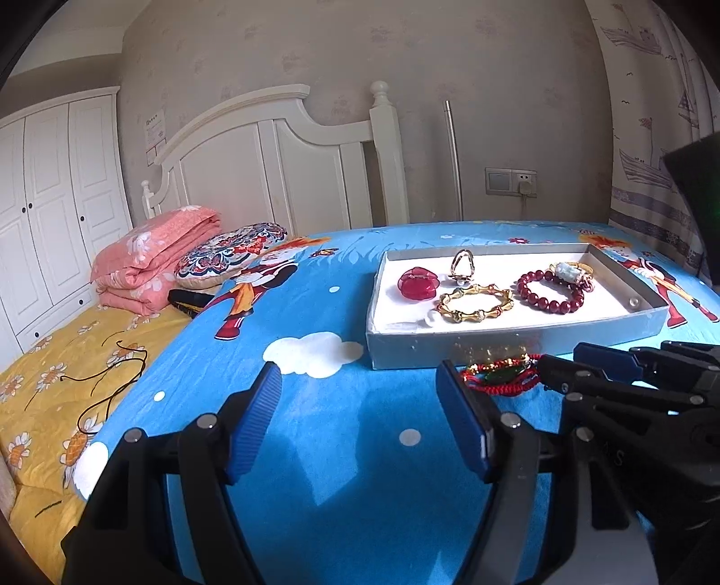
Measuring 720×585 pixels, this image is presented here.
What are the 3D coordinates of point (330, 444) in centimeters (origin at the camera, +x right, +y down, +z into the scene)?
(-1.7, 8.8, 14.8)

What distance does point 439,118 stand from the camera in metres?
0.722

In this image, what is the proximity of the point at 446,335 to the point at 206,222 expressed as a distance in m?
1.194

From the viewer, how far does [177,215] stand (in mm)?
929

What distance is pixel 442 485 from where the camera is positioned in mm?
113

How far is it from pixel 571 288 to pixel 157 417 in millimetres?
419

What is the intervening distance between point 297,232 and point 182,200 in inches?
29.55

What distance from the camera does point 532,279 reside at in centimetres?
27.0

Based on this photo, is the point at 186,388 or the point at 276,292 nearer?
the point at 186,388

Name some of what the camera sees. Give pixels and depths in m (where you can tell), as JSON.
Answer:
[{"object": "pink folded blanket", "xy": [153, 261], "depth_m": 0.794}, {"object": "yellow quilt", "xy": [54, 378]}, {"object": "tray", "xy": [518, 335], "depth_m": 0.166}, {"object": "cord bracelet", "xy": [500, 376]}, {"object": "white headboard", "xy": [270, 176], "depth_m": 0.959}, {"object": "patterned cushion", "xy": [230, 252], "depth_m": 0.669}]

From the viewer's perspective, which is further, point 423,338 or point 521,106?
point 521,106

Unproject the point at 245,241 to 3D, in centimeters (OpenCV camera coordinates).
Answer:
(-30.7, -14.8, 70.2)

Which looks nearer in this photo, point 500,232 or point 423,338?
point 423,338

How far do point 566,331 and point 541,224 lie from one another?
0.435m

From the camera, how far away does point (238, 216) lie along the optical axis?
1.094m

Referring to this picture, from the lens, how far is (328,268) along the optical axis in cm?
39.6

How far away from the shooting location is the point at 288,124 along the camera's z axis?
0.839 meters

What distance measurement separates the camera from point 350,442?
0.148 m
